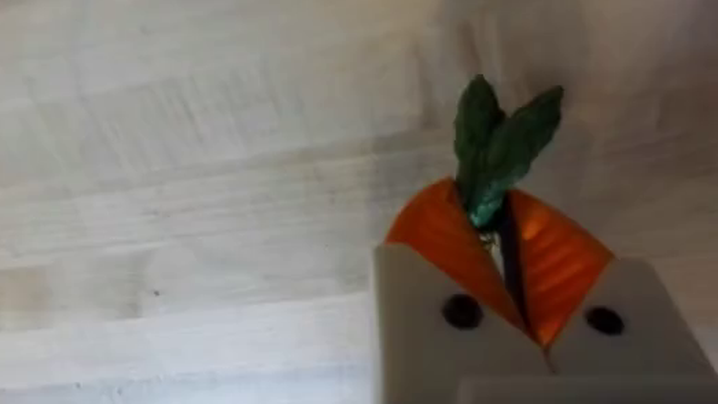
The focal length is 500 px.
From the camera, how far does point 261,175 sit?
268mm

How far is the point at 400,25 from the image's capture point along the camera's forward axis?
0.235 m

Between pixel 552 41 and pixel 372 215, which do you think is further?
pixel 372 215

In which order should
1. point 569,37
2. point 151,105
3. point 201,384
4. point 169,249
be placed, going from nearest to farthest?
point 569,37 → point 151,105 → point 169,249 → point 201,384

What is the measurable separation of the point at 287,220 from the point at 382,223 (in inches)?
2.06

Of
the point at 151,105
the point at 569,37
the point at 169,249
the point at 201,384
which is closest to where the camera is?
the point at 569,37

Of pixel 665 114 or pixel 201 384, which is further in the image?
pixel 201 384

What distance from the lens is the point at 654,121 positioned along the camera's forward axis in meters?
0.243

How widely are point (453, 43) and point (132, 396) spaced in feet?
0.964

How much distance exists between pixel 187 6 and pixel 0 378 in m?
0.278

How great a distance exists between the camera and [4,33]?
249 mm

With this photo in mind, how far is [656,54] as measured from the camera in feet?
0.759

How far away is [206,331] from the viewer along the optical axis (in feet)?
0.999

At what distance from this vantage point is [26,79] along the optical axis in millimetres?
258

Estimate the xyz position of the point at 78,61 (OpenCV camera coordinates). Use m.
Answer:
(-0.142, -0.071, 0.252)

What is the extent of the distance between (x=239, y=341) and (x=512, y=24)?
233 millimetres

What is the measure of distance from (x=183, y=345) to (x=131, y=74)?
164 mm

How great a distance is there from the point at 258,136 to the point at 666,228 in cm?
21.8

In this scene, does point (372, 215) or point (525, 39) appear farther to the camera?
point (372, 215)

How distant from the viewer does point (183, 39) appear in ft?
0.802

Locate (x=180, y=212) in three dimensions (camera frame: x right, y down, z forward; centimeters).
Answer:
(-10.0, 0.6, 27.9)

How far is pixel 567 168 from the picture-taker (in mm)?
255

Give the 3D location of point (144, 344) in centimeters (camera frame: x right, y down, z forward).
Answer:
(-13.4, 8.9, 31.1)
